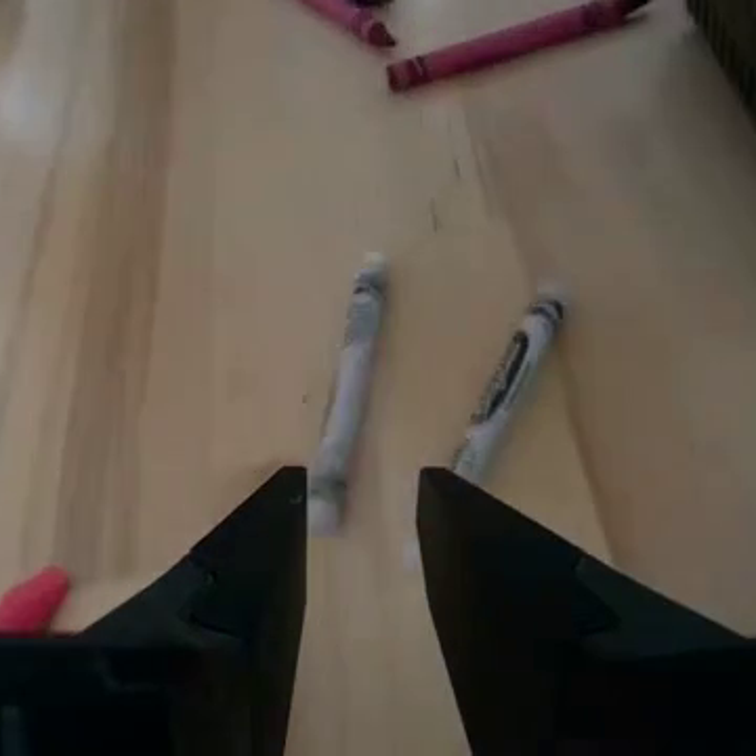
Q1. From the camera's view, if the gripper moved a little rightward, would the space between it and the pinkish-red crayon at pixel x=458, y=53 get larger or smaller? Return JSON.
A1. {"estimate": "smaller"}

Q2. Would shifting the grey-white crayon at pixel x=328, y=475 a little to the right in the picture bring it closer to the pinkish-red crayon at pixel x=458, y=53 there? Return JSON.
A2. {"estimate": "yes"}

